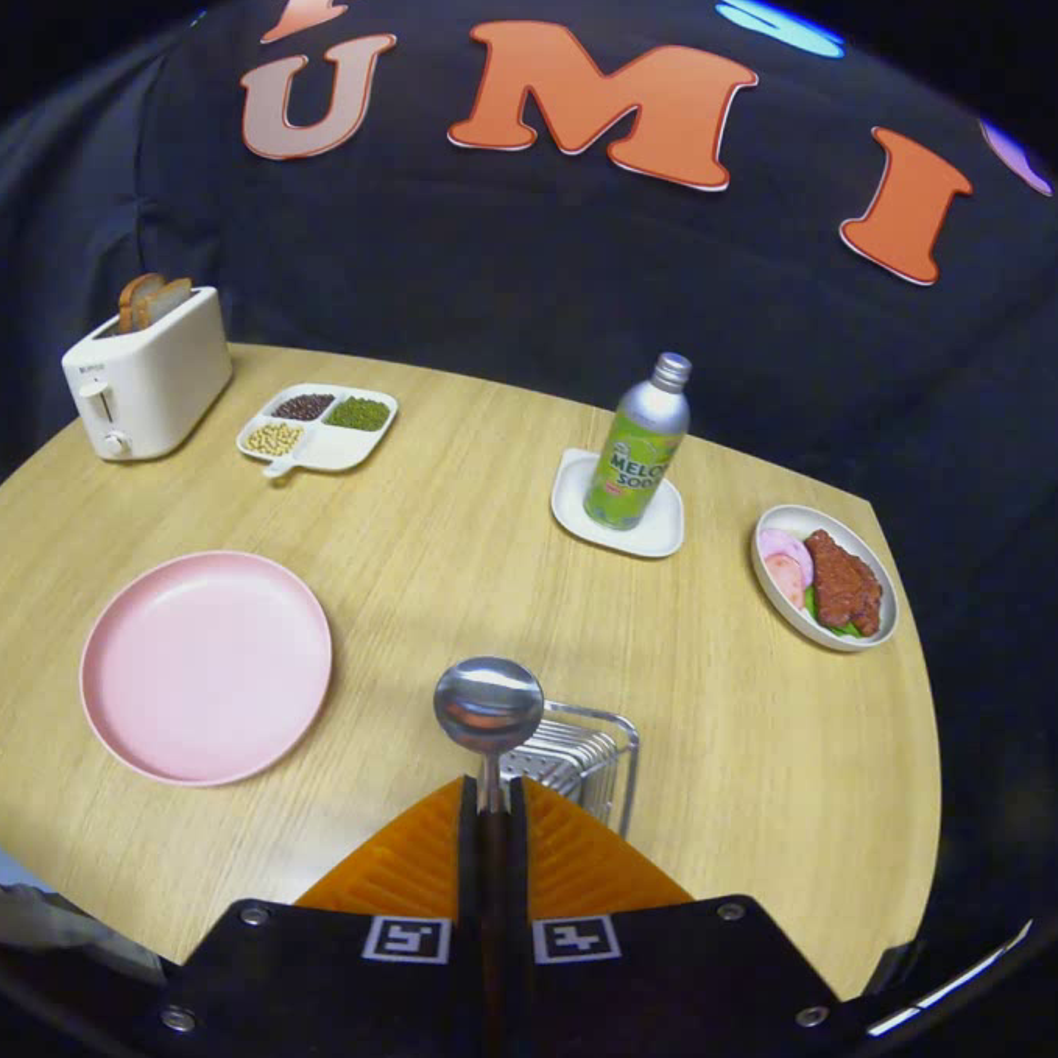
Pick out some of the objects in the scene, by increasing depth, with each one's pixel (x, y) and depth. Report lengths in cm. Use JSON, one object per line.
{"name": "pink plate", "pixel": [208, 667], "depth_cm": 32.6}
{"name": "bread slice", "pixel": [133, 298], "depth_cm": 36.1}
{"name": "green bottle", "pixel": [648, 427], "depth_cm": 37.7}
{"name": "white toaster", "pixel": [136, 394], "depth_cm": 38.5}
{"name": "brown meat", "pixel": [846, 589], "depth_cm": 43.3}
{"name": "white divided plate", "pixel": [659, 533], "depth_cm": 48.0}
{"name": "white divided plate", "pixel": [321, 447], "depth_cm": 49.3}

